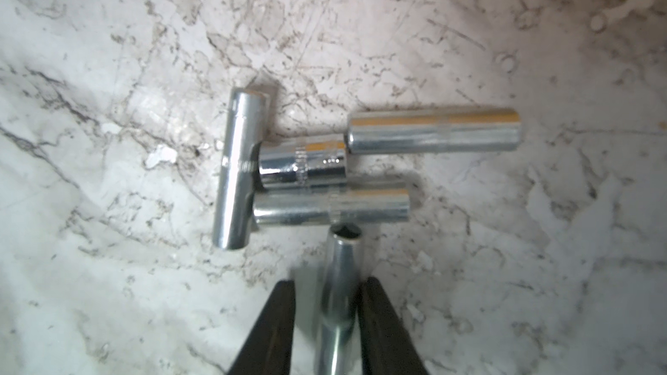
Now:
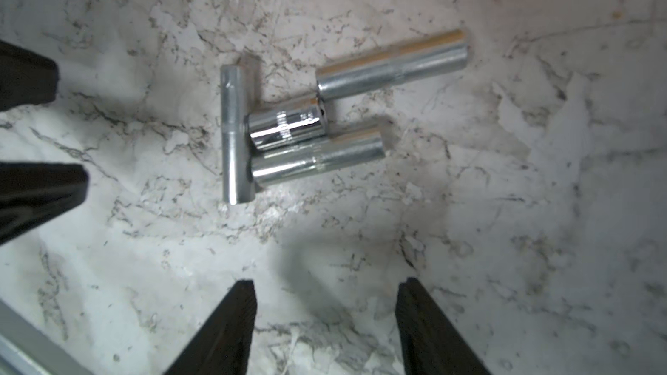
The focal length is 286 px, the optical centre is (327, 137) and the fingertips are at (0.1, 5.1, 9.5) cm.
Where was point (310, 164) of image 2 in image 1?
[323, 214]
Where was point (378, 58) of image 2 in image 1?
[423, 121]
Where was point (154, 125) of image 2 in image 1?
[135, 132]
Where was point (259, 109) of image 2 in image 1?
[269, 140]
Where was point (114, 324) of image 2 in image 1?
[53, 348]
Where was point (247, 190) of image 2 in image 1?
[243, 230]
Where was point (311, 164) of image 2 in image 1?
[324, 214]
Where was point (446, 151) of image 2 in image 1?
[466, 226]
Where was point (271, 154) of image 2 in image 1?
[278, 194]
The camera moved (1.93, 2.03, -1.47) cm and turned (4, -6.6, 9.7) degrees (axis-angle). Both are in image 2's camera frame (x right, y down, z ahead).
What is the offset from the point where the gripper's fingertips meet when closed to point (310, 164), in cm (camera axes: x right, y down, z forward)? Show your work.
Match in image 1: (323, 214)
Lens distortion: small
With the camera's turn undone = (323, 214) rotated by (-4, 6.6, -9.7) degrees = (371, 233)
Shift in y = 233 − 164 = 69 px
Pixels from centre = 233 − 137 = 96 px
Depth = (focal length × move down − pixels from centre × move ahead) ÷ shift = (286 × 2.03 − 96 × (-1.47)) ÷ 69 = (580.58 − (-141.12)) ÷ 69 = 721.7 ÷ 69 = 10.5 cm
Right of the camera = (x − centre x) × depth ÷ focal length = (310 − 327) × 10.5 ÷ 286 = -0.6 cm
Down from the camera = (y − centre y) × depth ÷ focal length = (164 − 137) × 10.5 ÷ 286 = 1.0 cm
Offset = (right, down, depth) − fingertips = (-0.6, 1.0, 10.5) − (0.1, 5.1, 9.5) = (-0.7, -4.1, 1.0) cm
Between the fingers? no
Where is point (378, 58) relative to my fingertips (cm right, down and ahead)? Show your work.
Match in image 1: (423, 121)
Lens distortion: small
With the camera's turn undone = (423, 121) rotated by (-4, 6.6, -9.7) degrees = (458, 121)
Shift in x = 458 − 378 = 80 px
Pixels from centre = 458 − 327 = 131 px
Depth = (focal length × move right − pixels from centre × move ahead) ÷ shift = (286 × 1.93 − 131 × (-1.47)) ÷ 80 = (551.98 − (-192.57)) ÷ 80 = 744.55 ÷ 80 = 9.3 cm
Right of the camera ≈ 1.6 cm
Down from the camera ≈ -2.4 cm
Offset = (right, down, depth) − fingertips = (1.6, -2.4, 9.3) − (0.1, 5.1, 9.5) = (1.5, -7.5, -0.2) cm
Between the fingers? no
